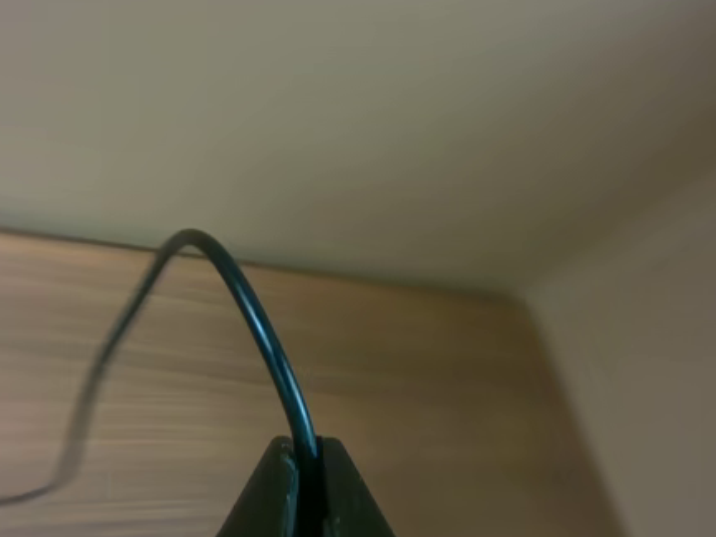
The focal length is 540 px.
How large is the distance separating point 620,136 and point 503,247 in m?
0.17

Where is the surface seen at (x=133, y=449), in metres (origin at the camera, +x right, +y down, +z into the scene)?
(-0.165, 0.133, 0.381)

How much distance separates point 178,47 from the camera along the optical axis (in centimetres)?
32.2

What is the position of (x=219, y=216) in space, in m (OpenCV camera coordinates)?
(-0.123, -0.047, 0.470)

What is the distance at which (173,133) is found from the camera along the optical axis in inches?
14.91

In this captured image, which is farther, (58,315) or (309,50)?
(58,315)

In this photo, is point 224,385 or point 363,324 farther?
point 363,324

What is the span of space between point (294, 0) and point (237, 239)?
243mm

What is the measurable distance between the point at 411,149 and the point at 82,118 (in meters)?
0.25

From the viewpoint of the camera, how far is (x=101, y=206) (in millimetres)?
427

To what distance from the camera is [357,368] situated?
0.54 m

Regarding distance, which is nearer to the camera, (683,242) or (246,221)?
(246,221)

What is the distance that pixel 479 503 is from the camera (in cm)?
53.4

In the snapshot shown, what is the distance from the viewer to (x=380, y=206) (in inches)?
19.95

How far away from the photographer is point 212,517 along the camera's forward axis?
389 millimetres

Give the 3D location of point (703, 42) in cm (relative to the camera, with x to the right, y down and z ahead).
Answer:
(25.0, -16.5, 41.1)

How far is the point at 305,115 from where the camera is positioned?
1.286ft

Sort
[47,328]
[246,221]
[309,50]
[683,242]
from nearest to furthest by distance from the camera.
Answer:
[309,50]
[47,328]
[246,221]
[683,242]

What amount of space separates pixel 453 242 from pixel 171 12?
377mm

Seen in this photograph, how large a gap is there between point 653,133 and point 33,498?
56.5 centimetres

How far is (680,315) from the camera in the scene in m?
0.63

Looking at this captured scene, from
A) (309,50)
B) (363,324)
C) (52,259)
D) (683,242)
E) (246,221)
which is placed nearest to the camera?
(309,50)

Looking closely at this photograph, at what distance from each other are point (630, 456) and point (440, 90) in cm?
49.7
